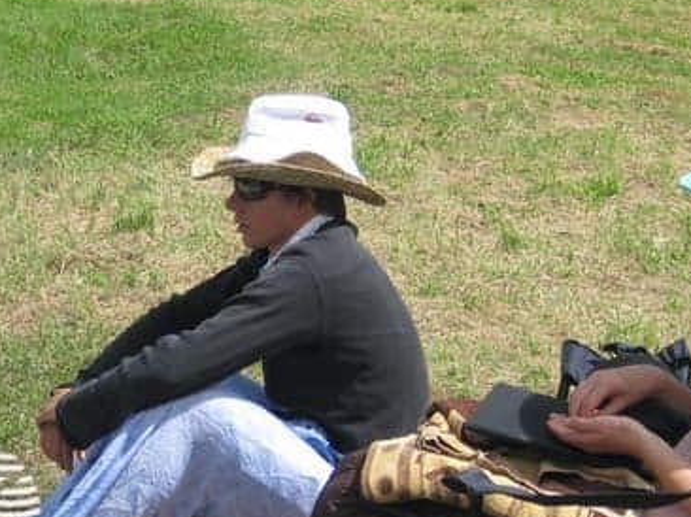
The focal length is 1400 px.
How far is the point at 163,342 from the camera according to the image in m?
3.41

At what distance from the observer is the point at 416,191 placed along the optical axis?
769 cm

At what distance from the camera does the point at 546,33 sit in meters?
13.2

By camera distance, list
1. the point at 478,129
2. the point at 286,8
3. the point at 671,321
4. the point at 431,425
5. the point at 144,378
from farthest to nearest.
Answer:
1. the point at 286,8
2. the point at 478,129
3. the point at 671,321
4. the point at 144,378
5. the point at 431,425

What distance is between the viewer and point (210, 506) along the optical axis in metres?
3.63

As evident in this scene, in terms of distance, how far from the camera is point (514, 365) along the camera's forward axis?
17.5 ft

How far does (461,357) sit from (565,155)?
10.9 feet

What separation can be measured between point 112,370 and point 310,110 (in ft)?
2.84

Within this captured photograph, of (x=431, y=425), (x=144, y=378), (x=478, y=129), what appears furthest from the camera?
(x=478, y=129)

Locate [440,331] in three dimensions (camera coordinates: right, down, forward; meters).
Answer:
(0.39, 0.30, 5.71)

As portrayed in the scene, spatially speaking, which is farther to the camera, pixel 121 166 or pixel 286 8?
pixel 286 8

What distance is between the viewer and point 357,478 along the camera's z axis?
270 cm

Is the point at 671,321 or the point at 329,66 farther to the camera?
the point at 329,66

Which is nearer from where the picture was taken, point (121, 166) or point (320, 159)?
point (320, 159)

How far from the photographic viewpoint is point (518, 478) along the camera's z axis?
2.66 m

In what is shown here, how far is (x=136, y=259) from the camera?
664 cm

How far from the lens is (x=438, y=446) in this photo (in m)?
2.72

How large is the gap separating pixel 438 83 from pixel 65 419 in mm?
7233

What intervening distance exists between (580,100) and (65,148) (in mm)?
3658

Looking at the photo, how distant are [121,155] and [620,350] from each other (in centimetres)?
567

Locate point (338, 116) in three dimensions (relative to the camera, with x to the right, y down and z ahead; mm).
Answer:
(-18, -383, 3776)

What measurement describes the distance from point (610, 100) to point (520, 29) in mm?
3490

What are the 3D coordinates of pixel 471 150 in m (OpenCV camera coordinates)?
(0.76, -0.66, 8.52)
